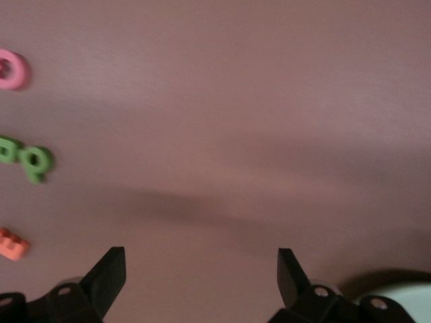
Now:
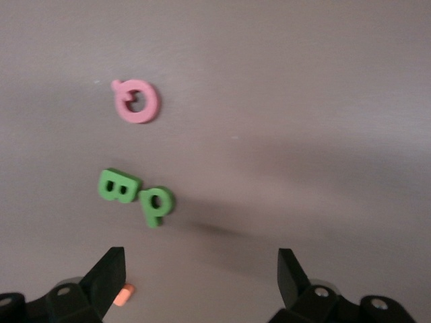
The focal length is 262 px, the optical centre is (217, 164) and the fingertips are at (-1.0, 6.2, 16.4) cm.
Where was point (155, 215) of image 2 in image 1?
[35, 171]
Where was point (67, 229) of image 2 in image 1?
out of view
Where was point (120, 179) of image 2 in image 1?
out of view
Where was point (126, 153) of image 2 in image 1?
[4, 118]
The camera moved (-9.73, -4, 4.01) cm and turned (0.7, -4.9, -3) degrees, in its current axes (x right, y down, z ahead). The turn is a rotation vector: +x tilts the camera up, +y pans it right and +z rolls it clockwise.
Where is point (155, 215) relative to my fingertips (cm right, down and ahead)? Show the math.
In image 1: (35, 171)
Lens distortion: small
With the camera's turn undone = (35, 171) rotated by (-0.7, 4.9, 3) degrees = (66, 165)
Parallax in x = 66 - 155 = -89 px
Pixels from centre = 66 - 217 = -151 px
Depth = (focal length * move right - pixels from centre * move ahead) / parallax = (262 * (-9.73) - (-151) * 4.01) / (-89) = (-2549.26 - (-605.51)) / (-89) = -1943.75 / (-89) = 21.8 cm
Right of the camera = (x - centre x) * depth / focal length = (155 - 217) * 21.8 / 262 = -5.2 cm
Down from the camera = (y - centre y) * depth / focal length = (215 - 164) * 21.8 / 262 = 4.2 cm
Offset = (right, down, depth) - fingertips = (-5.2, 4.2, 21.8) - (-1.0, 6.2, 16.4) = (-4.2, -2.0, 5.4) cm
If I closed now, would that point be between the fingertips? no
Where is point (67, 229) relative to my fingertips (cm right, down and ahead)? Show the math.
In image 1: out of view, so can't triangulate
Depth ~ 23.5 cm
Right of the camera ~ -13.6 cm
Down from the camera ~ 5.9 cm
Offset = (right, down, depth) - fingertips = (-13.6, 5.9, 23.5) - (-1.0, 6.2, 16.4) = (-12.6, -0.3, 7.1) cm
If I closed now, would that point be between the fingertips? no
